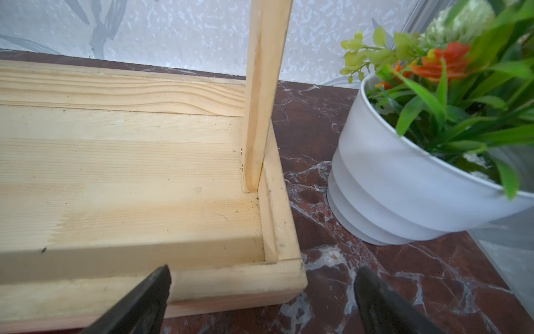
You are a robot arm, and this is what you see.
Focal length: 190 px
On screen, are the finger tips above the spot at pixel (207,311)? Yes
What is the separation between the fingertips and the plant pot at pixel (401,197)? About 10.2cm
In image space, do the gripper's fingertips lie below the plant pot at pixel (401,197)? Yes
